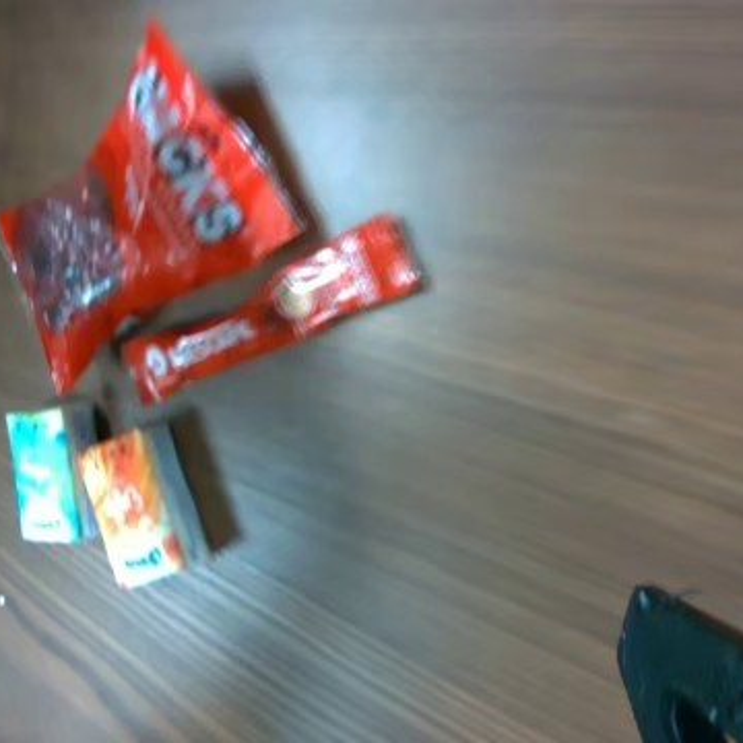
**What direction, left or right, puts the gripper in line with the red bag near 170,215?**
I'd say left.

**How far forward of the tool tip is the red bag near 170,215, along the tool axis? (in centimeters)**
Still 22.7cm.

